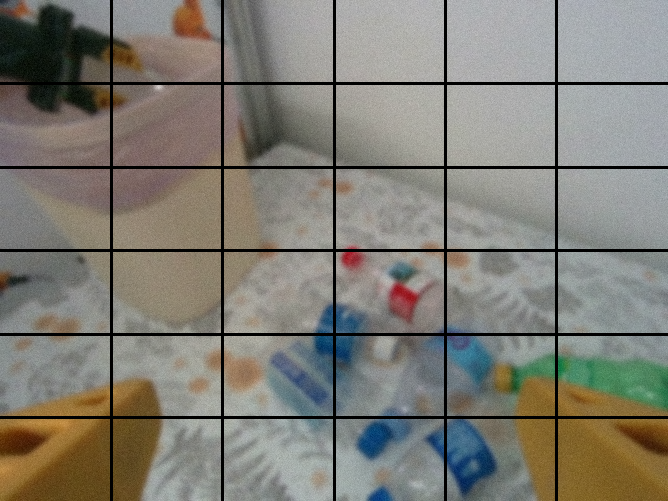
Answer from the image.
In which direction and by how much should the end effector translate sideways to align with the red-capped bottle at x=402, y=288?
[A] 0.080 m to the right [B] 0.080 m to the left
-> A
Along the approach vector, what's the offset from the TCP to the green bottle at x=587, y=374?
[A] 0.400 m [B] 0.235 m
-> B
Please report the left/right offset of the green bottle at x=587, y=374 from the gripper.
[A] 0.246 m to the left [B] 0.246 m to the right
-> B
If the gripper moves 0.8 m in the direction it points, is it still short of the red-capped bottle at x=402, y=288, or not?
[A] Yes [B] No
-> B
